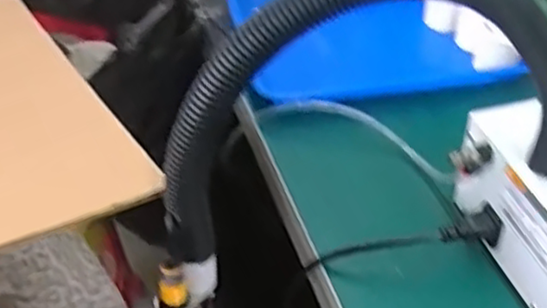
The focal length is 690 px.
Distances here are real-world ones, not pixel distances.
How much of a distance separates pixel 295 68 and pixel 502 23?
485 millimetres

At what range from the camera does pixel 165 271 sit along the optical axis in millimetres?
478

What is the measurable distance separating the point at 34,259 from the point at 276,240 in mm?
361

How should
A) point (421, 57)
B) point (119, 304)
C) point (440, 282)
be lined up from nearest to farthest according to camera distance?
1. point (440, 282)
2. point (119, 304)
3. point (421, 57)

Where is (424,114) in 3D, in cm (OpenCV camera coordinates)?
(16.6, -4.3, 75.0)

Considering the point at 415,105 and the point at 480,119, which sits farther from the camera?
the point at 415,105

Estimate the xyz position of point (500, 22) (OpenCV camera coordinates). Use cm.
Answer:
(14.6, -8.5, 43.5)

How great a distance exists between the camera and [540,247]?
50.8 cm

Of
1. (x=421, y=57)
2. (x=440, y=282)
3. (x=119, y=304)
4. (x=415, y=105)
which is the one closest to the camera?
(x=440, y=282)

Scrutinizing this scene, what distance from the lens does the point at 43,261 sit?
84.7 cm

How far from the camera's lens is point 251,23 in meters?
0.409

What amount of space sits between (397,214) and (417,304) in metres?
0.262

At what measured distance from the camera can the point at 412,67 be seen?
94.1 cm

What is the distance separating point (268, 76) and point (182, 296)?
0.446 meters

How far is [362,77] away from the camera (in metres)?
0.937

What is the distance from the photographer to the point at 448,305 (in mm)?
547

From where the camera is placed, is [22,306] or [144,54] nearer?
[22,306]

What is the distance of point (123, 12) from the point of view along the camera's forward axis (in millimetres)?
1500

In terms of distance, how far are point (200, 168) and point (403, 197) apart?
0.390 m

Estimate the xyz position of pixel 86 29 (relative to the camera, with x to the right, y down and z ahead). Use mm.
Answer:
(-341, -229, 1335)

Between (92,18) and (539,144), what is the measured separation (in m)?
1.180

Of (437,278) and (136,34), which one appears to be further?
(136,34)

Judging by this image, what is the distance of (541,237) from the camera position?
507 millimetres
